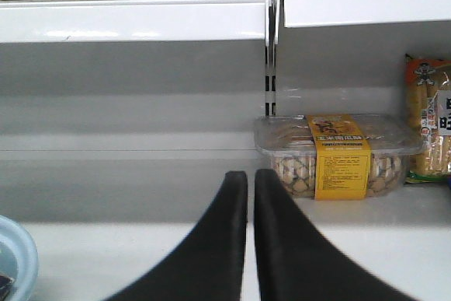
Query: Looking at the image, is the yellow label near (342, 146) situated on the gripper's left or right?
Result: right
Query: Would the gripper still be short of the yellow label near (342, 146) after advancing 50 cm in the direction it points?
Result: No
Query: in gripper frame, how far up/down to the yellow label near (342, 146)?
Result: 17.6 cm down
